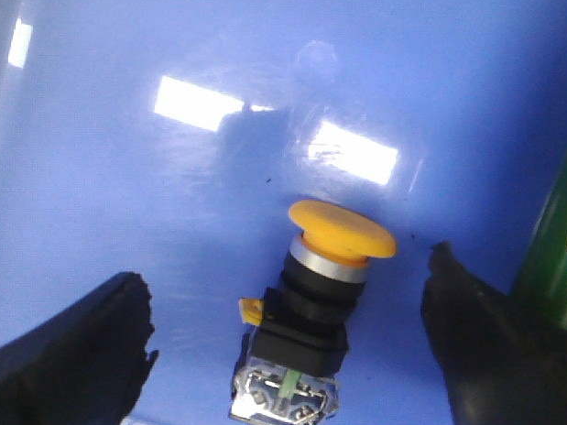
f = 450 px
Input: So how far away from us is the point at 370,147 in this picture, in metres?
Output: 0.174 metres
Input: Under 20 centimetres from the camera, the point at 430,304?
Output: yes
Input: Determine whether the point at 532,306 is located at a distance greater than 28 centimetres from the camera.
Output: no
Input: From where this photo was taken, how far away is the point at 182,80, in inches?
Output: 6.7 inches
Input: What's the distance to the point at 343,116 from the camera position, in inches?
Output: 6.8 inches
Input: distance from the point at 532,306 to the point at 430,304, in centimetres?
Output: 3.3 centimetres
